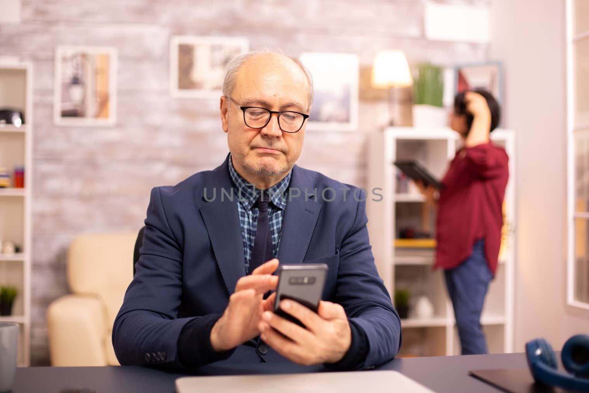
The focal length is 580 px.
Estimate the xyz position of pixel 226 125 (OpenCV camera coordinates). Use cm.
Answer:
(-19, -20, 160)

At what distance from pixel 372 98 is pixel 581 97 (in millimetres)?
1334

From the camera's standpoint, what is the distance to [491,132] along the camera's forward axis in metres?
3.50

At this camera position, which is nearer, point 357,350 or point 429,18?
point 357,350

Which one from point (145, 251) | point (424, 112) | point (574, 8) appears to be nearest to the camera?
point (145, 251)

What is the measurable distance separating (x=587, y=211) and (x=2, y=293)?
3289 mm

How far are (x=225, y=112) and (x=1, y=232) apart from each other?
8.42 ft

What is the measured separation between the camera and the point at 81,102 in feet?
12.0

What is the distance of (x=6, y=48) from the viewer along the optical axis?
141 inches

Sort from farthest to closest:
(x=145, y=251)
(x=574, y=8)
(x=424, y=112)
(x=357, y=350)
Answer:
(x=424, y=112)
(x=574, y=8)
(x=145, y=251)
(x=357, y=350)

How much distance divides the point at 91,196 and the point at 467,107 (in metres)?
2.33

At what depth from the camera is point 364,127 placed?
157 inches

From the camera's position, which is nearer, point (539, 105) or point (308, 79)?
point (308, 79)

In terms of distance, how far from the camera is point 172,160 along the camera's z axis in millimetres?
3753

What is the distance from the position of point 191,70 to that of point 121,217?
3.41 feet

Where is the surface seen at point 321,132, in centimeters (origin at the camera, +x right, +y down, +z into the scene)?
(18, -43, 391)

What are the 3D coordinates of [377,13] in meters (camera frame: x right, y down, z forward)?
(0.57, -1.25, 3.99)

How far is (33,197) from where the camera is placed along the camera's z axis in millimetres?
3628

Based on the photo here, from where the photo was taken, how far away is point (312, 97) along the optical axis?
1595 mm

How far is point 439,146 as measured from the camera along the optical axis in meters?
3.82

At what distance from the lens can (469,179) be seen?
122 inches

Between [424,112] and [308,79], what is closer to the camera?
[308,79]

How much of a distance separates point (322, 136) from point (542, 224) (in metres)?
1.47
